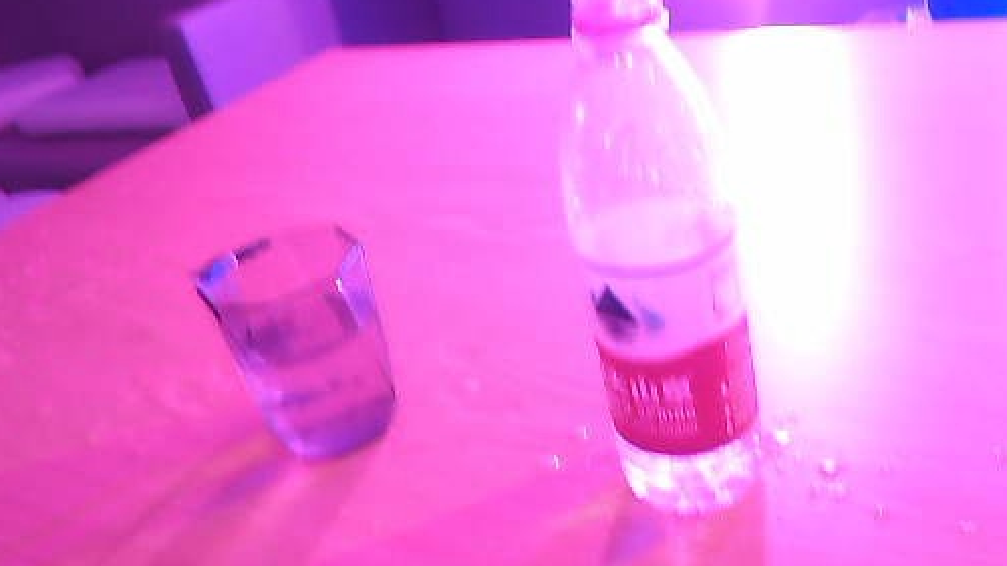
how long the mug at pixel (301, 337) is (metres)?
About 0.122 metres.
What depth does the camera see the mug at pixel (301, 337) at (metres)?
About 0.438 metres.
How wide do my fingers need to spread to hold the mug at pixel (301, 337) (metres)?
About 0.072 metres.
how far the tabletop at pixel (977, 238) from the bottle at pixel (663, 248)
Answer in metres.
About 0.293 metres.
